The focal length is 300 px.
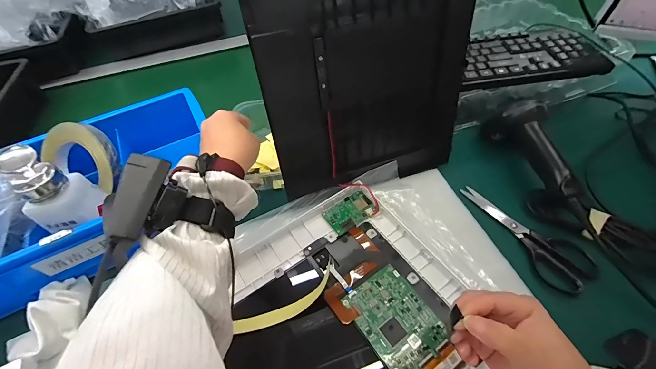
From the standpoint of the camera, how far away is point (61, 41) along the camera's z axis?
2.111ft

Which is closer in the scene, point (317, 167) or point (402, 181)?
point (317, 167)

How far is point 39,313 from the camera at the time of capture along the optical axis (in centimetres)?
30.7

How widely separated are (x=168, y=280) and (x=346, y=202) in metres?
0.249

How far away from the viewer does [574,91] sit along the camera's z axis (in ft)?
1.778

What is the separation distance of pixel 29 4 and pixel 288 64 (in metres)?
0.760

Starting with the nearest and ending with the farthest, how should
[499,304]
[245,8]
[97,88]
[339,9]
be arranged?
[499,304], [245,8], [339,9], [97,88]

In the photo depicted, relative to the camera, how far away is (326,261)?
1.168 ft

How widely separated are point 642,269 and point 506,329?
0.841ft

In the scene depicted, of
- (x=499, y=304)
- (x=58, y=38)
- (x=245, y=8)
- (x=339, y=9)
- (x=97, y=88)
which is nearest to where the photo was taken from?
(x=499, y=304)

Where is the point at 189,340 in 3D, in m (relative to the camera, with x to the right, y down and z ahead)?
(-0.081, 0.091, 0.177)

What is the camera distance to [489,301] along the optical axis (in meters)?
0.232

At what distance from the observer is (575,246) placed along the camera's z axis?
14.42 inches

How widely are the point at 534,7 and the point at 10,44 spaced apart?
105.9cm

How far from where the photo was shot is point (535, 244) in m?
0.369

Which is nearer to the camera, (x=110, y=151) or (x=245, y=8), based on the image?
(x=245, y=8)

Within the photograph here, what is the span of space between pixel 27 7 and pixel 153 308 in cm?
85.7

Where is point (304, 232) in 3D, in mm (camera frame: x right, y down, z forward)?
(-30, 60, 382)

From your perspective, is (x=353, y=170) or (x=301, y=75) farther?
(x=353, y=170)

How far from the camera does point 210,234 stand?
243mm

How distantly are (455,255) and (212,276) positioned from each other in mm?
272

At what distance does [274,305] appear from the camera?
0.434m

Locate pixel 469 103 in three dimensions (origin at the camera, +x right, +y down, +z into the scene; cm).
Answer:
(23.1, -13.3, 50.2)
